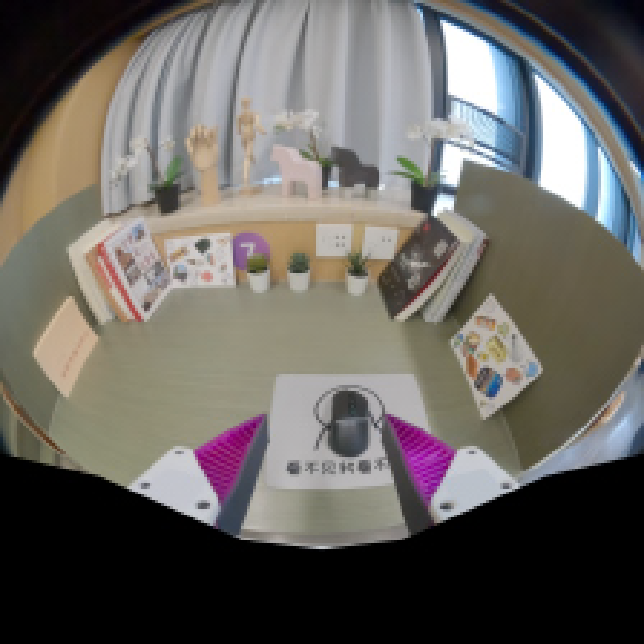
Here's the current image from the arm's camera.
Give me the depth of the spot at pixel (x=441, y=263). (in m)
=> 0.465
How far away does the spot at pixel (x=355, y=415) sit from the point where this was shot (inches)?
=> 13.4
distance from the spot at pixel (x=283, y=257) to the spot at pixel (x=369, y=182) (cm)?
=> 31.3
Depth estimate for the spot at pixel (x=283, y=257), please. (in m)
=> 0.629
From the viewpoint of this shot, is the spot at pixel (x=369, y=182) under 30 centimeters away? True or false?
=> false
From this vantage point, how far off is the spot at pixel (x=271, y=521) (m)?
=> 0.247
